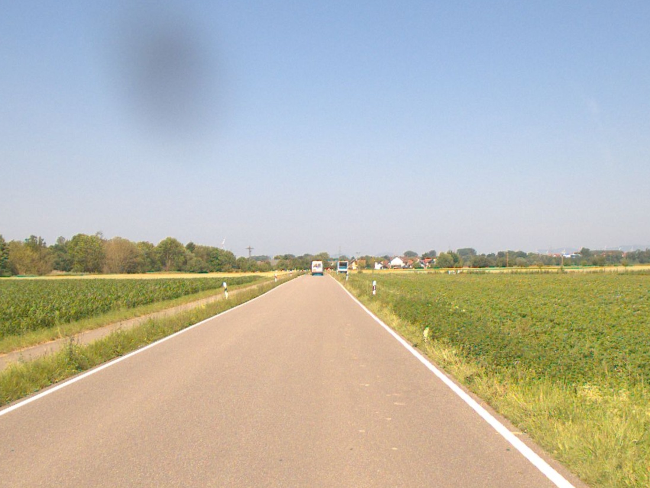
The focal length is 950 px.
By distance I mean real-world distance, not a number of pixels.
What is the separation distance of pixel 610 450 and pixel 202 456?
3.32 metres

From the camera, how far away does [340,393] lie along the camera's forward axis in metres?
11.8

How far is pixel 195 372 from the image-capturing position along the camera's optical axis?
587 inches

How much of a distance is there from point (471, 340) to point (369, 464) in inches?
308

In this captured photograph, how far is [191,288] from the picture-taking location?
221 ft

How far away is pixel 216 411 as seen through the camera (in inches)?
412

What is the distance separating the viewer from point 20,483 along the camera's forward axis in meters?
7.23

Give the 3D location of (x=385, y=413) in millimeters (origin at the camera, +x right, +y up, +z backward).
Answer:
(648, -1727, -10178)

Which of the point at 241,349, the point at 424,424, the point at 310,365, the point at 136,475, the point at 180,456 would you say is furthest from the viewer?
the point at 241,349

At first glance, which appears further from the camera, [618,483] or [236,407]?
[236,407]

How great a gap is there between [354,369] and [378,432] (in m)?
5.69

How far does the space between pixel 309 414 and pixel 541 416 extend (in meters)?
2.40

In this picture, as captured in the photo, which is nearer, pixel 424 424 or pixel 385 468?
pixel 385 468

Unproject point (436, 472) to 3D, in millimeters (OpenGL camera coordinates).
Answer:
(857, -1665, -7261)

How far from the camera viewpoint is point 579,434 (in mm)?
8150

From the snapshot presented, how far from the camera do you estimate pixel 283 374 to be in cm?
1386

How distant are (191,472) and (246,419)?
2.56 m

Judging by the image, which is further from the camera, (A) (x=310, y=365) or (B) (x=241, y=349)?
(B) (x=241, y=349)

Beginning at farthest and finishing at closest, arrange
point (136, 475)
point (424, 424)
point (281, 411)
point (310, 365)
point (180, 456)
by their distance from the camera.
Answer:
point (310, 365) → point (281, 411) → point (424, 424) → point (180, 456) → point (136, 475)

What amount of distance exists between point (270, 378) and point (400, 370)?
7.45 feet

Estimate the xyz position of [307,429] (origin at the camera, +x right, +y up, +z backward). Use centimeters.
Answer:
(-17, -169, -911)

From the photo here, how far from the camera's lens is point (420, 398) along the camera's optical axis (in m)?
11.3

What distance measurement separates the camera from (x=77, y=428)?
9734 millimetres
